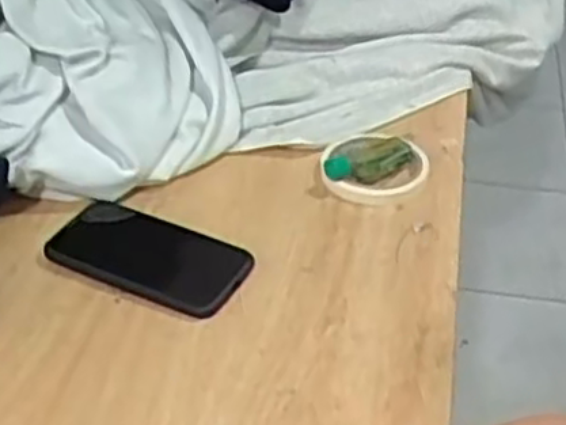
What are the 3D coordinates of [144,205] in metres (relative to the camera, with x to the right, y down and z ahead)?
(-0.117, -0.006, 0.767)

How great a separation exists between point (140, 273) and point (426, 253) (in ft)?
0.750

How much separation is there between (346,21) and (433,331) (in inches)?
17.27

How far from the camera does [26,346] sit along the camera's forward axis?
65.0 centimetres

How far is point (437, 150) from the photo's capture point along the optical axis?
826mm

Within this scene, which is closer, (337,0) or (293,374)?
(293,374)

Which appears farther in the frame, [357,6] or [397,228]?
[357,6]

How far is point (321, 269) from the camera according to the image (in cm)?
70.3

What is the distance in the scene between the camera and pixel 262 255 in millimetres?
713

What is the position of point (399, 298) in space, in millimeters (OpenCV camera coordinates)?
(89, 65, 678)

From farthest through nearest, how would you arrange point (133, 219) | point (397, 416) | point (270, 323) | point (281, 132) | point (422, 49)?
point (422, 49) → point (281, 132) → point (133, 219) → point (270, 323) → point (397, 416)

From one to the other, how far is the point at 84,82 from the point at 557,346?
132.4 centimetres

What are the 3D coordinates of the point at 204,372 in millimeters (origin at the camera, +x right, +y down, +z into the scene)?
(-54, 110, 617)

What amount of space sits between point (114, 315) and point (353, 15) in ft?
1.527

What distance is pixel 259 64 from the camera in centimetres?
91.0

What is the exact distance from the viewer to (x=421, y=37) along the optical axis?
3.151 ft

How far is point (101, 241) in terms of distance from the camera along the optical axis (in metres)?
0.717

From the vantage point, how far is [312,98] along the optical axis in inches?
35.05

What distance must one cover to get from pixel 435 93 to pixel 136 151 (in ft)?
1.050

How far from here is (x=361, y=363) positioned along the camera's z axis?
2.024 ft

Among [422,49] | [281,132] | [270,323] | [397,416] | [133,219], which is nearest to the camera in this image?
[397,416]

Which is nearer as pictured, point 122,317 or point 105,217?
point 122,317

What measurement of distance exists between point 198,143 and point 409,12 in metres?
0.312
